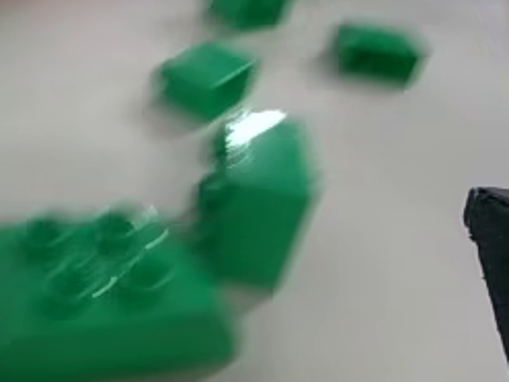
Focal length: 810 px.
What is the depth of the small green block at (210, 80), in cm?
27.7
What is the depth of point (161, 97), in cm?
26.8
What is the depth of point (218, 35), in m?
0.320
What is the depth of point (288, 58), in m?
0.316
